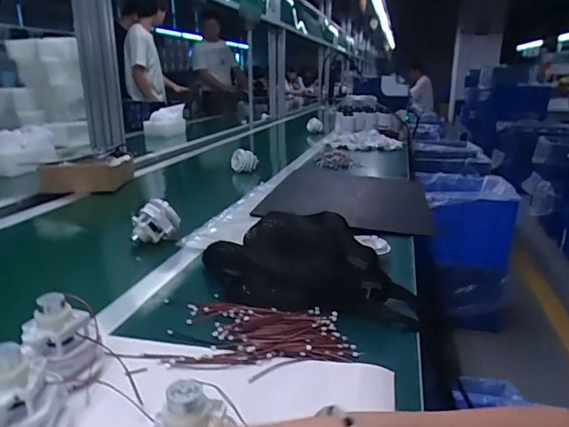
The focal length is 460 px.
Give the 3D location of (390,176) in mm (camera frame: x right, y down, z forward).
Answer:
(330, -114, 1422)

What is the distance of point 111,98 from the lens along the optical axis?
52.70 inches

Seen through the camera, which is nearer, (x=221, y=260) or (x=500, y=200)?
(x=221, y=260)

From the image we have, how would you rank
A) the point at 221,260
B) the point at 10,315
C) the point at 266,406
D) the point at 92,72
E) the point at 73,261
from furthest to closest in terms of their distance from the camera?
the point at 92,72, the point at 73,261, the point at 10,315, the point at 221,260, the point at 266,406

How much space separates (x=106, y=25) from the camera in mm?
1268

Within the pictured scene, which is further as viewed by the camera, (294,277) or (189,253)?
(189,253)

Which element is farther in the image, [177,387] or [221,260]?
[221,260]

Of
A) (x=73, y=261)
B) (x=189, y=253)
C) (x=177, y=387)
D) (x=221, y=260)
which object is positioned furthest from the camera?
(x=73, y=261)

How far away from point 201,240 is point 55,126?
1593 millimetres

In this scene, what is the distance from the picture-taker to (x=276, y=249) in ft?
1.974

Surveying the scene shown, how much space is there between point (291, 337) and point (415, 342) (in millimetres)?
142

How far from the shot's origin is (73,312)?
1.458 ft

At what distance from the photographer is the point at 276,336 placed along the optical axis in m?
0.516

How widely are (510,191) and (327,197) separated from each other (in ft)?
4.900

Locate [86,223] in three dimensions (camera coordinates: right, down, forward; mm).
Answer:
(-507, 25, 1168)

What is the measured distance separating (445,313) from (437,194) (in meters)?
0.539

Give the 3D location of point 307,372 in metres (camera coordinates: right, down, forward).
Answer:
(0.024, 0.161, 0.461)

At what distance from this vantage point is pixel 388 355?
0.487m

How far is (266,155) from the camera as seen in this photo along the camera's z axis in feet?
8.879

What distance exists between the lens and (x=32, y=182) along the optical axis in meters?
1.397

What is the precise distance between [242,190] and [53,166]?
21.98 inches

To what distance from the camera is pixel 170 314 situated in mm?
565

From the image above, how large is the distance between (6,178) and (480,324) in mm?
2038
